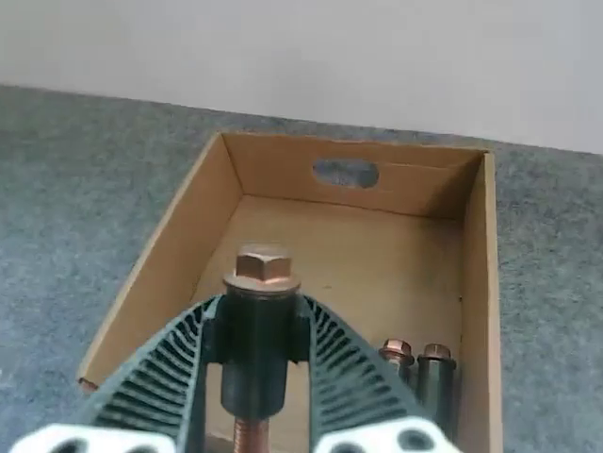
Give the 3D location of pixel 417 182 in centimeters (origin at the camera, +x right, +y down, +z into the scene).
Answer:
(8.0, -3.2, 30.9)

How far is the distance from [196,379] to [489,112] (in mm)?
347

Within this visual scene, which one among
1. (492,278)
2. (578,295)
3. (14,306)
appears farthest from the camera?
(14,306)

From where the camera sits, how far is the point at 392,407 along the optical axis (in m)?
0.09

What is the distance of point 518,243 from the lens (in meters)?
0.30

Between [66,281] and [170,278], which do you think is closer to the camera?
[170,278]

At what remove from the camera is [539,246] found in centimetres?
29.4

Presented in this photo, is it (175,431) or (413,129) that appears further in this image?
(413,129)

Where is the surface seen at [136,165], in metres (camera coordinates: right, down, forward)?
(-0.175, -0.062, 0.433)

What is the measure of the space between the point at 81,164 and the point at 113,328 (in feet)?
0.91

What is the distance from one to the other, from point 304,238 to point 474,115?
7.19 inches

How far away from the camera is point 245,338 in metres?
0.12

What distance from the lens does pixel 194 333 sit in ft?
0.35

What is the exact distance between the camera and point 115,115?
500mm

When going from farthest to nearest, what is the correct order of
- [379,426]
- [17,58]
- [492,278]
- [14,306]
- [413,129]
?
[17,58] > [413,129] > [14,306] > [492,278] > [379,426]

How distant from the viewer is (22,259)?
1.206 ft

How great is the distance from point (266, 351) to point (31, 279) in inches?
12.44

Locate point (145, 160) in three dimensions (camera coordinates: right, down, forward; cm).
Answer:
(-16.6, -6.7, 43.6)

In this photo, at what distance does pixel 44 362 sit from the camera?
0.30 m

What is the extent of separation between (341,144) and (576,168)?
193 millimetres

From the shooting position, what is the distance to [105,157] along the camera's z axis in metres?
0.45

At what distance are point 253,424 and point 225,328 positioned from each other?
30mm

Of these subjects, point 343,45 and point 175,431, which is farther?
point 343,45
